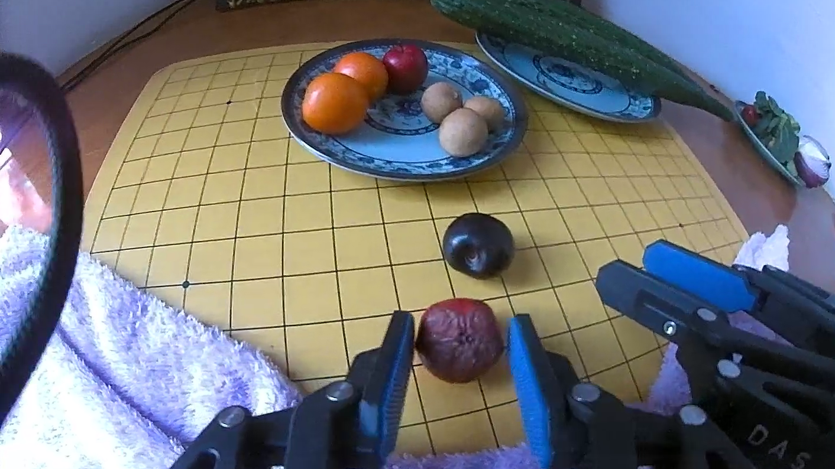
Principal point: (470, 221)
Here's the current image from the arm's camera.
I need the 3D location of the red apple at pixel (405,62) in the camera's coordinate frame (x right, y down, z forward). What is it in millimetres?
(-31, -101, 202)
